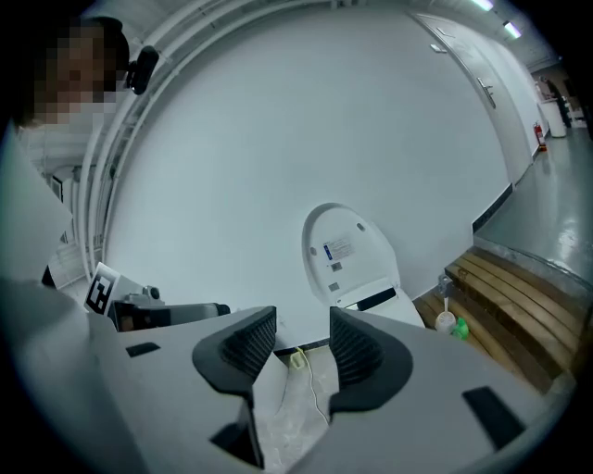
Question: Along the viewing direction, how far away is the surface at (318,260)?
Answer: 0.731 m

Question: I want to know how far the surface at (294,313) is from the camera.
Answer: 0.930 m

Question: Which one is closer to the lens, the surface at (258,275) or the surface at (359,331), in this image?
Answer: The surface at (359,331)

Question: Range to the surface at (246,146)?
Answer: 0.705 m

